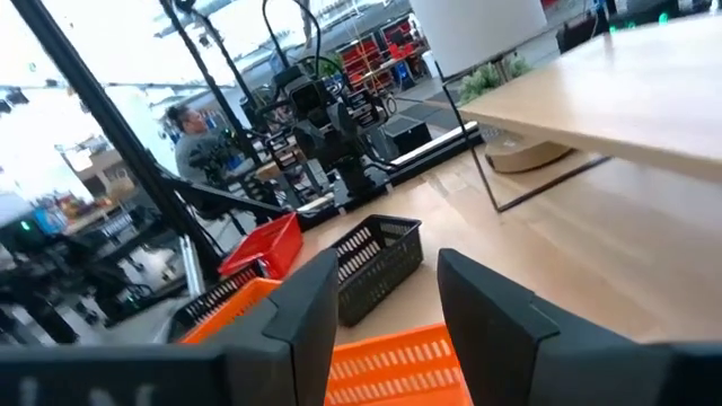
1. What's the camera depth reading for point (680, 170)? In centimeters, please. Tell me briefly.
Looks like 16.4cm.
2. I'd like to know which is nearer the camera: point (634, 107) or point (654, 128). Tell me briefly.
Point (654, 128) is closer.
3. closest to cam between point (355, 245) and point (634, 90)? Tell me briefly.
Point (634, 90), it seems.
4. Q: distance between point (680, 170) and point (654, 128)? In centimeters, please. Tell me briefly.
3.6cm
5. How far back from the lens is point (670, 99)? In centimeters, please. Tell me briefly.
Around 20.9cm.
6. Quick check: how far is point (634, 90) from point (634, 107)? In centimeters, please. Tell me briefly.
Best guess: 3.3cm.
